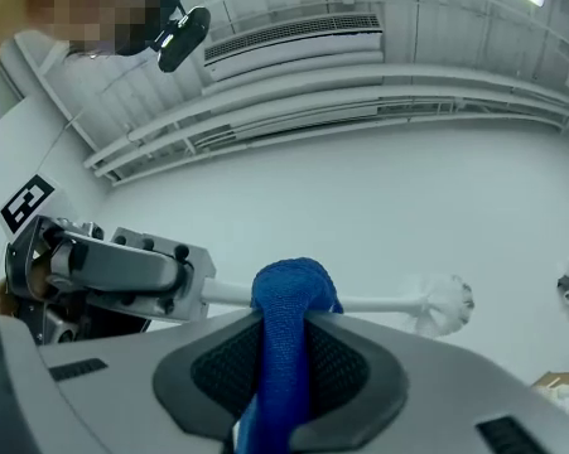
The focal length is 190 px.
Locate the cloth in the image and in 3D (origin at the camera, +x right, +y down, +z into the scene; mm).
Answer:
(289, 352), at (2, 65, 90)

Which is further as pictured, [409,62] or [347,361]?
[409,62]

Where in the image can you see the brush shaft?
(381, 307)

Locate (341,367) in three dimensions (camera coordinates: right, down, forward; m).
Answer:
(0.024, 0.060, 0.070)

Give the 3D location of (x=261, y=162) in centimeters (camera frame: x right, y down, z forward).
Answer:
(-18.6, -52.6, 148.3)

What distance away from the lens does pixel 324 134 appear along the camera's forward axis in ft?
4.879

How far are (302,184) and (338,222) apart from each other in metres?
0.383

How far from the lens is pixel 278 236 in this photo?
108.5 centimetres

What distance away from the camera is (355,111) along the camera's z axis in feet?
4.444

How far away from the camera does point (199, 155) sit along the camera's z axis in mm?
1611

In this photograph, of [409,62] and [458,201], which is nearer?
[458,201]

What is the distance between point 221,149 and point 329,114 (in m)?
0.992

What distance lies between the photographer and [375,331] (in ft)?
0.250

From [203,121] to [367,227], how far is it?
1446 millimetres

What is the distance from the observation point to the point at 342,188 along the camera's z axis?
3.798 feet

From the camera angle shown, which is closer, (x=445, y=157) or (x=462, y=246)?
(x=462, y=246)

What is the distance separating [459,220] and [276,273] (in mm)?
1241

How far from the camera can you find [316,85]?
1.192m

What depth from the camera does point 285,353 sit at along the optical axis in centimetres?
8.9
